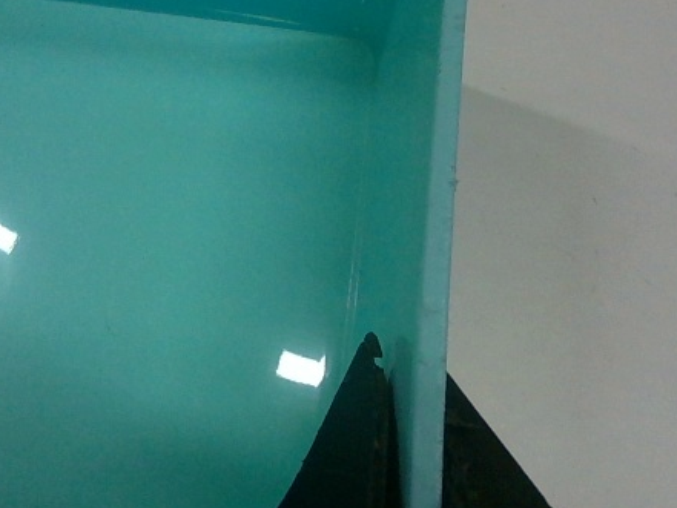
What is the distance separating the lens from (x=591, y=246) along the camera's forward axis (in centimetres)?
19.1

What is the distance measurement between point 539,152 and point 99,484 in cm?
16.3

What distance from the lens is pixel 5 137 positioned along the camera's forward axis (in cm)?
18.6

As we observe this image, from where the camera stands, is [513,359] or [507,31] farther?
[507,31]

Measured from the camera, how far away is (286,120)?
0.189m

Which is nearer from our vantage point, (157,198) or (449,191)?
(449,191)

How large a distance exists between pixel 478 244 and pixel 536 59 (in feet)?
0.245

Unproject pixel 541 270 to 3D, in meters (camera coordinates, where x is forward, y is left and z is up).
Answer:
(0.187, -0.061, -0.005)

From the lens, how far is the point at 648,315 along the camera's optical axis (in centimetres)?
18.5

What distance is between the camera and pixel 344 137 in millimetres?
188

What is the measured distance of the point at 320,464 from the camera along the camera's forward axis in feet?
0.236

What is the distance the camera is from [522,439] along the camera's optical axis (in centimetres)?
17.1

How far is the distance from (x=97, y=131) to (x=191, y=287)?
0.192 ft

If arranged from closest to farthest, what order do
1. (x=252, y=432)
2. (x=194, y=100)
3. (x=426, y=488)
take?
(x=426, y=488), (x=252, y=432), (x=194, y=100)

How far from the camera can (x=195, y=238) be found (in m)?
0.180

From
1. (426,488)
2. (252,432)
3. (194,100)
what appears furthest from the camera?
(194,100)

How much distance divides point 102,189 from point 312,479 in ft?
0.456

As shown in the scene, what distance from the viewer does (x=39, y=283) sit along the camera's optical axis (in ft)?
0.577

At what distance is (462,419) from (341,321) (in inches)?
3.82

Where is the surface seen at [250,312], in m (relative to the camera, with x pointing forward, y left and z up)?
(0.175, 0.025, -0.016)

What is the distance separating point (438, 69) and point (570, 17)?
16.7 cm

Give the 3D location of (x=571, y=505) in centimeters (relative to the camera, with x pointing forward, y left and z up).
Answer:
(16.6, -6.2, -6.7)

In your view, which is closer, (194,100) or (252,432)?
(252,432)
